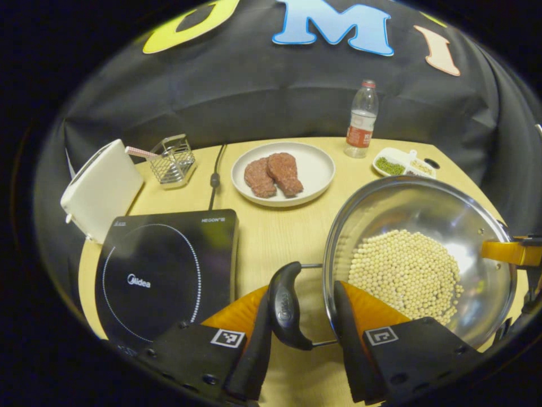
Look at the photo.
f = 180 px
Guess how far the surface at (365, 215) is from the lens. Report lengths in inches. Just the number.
7.5
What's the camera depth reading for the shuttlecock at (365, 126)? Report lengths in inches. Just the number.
not in frame
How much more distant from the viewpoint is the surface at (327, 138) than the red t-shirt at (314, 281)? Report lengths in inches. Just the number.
can't see any red t-shirt
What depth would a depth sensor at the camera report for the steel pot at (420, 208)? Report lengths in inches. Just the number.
7.6
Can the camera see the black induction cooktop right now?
yes
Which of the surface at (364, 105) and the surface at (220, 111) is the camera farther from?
surface at (220, 111)
